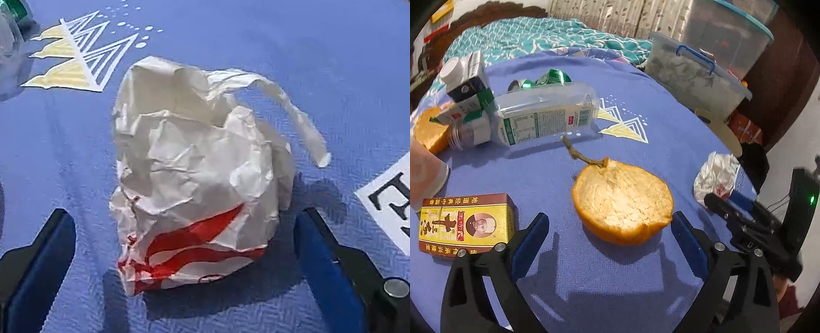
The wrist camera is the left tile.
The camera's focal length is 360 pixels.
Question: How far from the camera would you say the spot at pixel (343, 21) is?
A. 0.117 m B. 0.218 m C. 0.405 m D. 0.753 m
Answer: B

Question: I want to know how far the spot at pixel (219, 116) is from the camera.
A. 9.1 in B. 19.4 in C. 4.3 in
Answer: C

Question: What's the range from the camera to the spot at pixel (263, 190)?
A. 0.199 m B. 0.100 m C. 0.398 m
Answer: B

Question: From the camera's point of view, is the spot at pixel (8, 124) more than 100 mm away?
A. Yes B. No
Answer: A

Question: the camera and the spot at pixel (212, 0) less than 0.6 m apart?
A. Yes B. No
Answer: A

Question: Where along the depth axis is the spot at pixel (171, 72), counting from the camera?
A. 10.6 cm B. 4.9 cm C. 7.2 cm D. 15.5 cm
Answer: A

